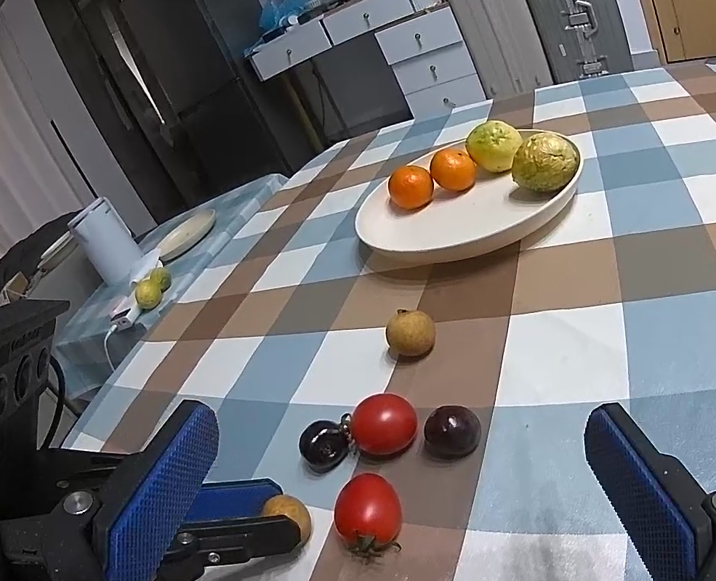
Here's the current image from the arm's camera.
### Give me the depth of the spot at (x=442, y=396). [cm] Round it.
That's 23cm.

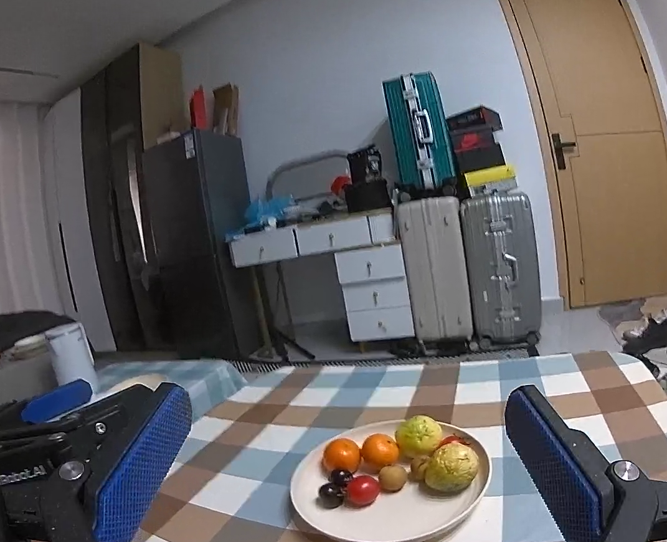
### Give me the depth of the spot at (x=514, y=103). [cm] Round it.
That's 205cm.

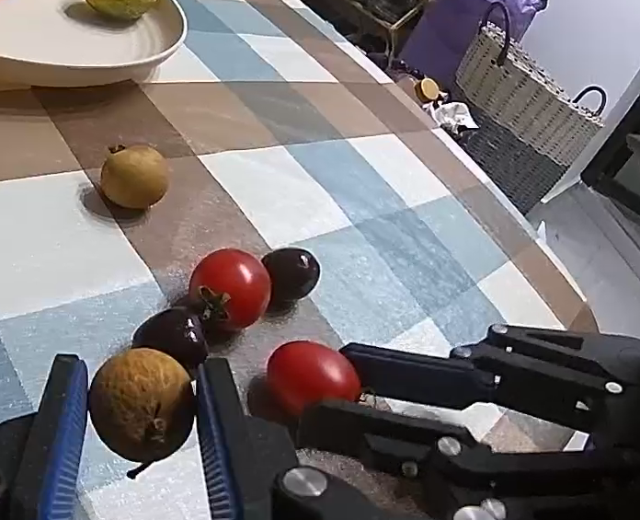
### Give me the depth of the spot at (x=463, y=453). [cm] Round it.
That's 15cm.

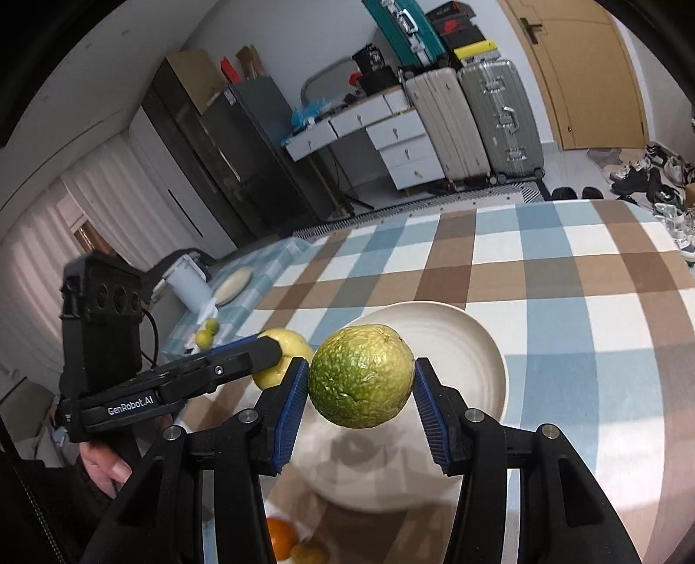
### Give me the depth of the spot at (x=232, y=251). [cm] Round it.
That's 308cm.

